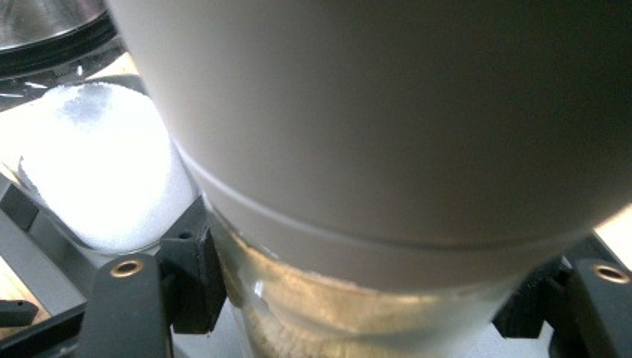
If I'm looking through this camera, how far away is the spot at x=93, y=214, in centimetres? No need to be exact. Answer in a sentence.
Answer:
The spot at x=93, y=214 lies at roughly 14 cm from the camera.
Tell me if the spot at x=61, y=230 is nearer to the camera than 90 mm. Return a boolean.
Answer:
False
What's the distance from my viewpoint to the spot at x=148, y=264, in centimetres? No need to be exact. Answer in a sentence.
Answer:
The estimated depth of the spot at x=148, y=264 from the camera is 7 cm.
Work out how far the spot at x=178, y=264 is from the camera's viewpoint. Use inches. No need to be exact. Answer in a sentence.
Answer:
Relative to the camera, the spot at x=178, y=264 sits at a depth of 3 in.
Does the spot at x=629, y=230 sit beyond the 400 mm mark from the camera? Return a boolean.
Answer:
False
